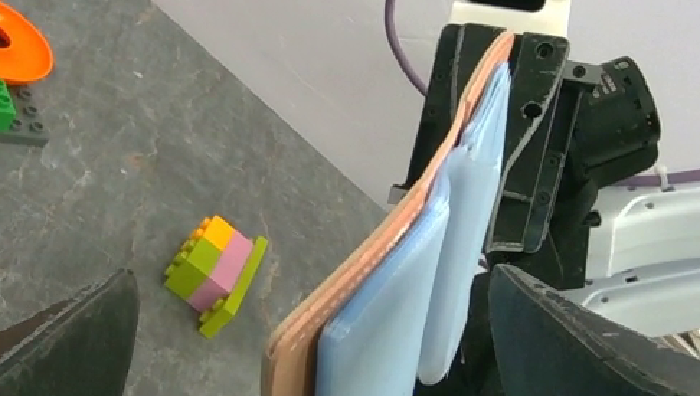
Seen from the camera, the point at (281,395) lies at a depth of 11.8 cm.
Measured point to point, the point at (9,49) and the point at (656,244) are 47.0 cm apart.
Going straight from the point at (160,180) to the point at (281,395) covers 41.8 cm.
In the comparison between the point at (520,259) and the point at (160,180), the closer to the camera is the point at (520,259).
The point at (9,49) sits 43.5 cm from the camera.
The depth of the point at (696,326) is 45.8 cm.
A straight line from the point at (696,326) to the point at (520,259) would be 16.7 cm long.
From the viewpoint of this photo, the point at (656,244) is 42.2 cm away.
